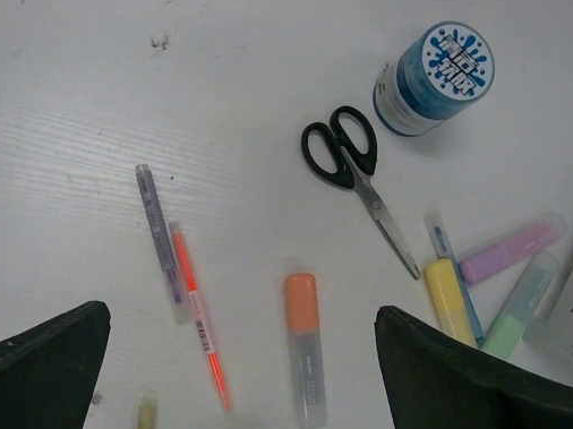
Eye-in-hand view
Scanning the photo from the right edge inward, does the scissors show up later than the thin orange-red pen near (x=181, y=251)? No.
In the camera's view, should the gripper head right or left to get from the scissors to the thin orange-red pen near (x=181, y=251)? Left.
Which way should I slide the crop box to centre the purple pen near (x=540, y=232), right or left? Right.
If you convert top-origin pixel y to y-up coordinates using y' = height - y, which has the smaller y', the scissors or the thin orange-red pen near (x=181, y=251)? The thin orange-red pen.
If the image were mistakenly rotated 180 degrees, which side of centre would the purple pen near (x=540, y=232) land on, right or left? Left.
